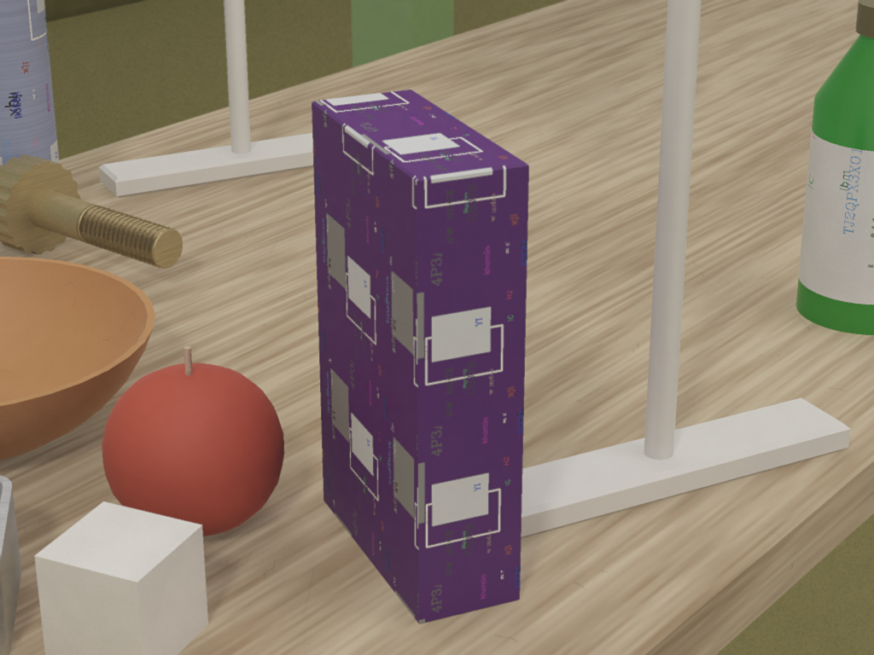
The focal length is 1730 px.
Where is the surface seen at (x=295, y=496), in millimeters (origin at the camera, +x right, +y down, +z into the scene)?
(-53, 63, 647)

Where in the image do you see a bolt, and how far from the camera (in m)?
(60, 213), 0.849 m

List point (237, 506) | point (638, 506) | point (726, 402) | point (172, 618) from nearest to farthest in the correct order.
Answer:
point (172, 618), point (237, 506), point (638, 506), point (726, 402)

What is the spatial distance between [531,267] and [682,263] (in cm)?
24.6

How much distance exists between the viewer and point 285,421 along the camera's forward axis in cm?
70.4

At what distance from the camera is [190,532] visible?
0.549 metres

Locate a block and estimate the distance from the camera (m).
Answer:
(123,585), 0.524 m

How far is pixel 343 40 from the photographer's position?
171.54 inches

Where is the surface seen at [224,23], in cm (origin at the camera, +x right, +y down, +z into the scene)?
(-55.7, -79.5, 452.4)

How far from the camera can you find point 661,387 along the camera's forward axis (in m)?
0.636

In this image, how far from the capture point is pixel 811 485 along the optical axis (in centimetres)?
65.4

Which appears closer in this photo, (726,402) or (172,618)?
(172,618)

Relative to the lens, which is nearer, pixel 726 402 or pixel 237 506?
pixel 237 506

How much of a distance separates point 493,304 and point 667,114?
0.111 meters

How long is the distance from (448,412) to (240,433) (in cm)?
8.9

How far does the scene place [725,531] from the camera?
623 millimetres

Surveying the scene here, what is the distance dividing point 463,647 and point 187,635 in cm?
8.9

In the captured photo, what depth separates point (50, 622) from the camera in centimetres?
54.4

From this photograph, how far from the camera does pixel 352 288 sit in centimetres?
57.3
